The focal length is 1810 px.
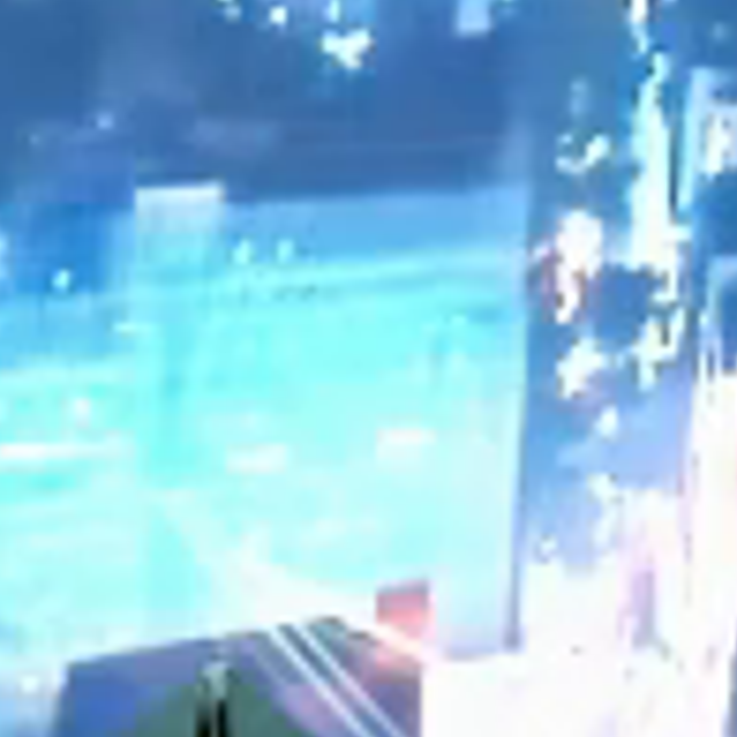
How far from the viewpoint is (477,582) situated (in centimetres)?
37.9

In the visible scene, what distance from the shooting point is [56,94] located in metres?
0.312

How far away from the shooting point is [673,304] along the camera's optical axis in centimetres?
37.6

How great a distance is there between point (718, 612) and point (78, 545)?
0.149 m

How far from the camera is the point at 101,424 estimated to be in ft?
1.097

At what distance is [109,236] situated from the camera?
324 mm

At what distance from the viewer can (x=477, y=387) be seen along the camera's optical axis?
36.4 centimetres

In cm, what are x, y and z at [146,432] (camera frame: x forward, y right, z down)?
(33.8, -4.2, 1.2)

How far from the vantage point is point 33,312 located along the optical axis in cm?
32.2

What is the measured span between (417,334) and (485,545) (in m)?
0.050

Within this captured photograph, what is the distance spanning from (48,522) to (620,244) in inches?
4.95

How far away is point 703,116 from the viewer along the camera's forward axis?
1.197ft

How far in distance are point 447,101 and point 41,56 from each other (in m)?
0.078

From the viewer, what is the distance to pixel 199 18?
1.044ft

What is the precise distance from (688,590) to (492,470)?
60 millimetres

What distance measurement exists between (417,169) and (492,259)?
25mm

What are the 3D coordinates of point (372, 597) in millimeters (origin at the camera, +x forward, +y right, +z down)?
(370, 1, 47)

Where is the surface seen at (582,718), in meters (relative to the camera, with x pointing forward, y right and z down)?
(0.401, 0.047, 0.077)
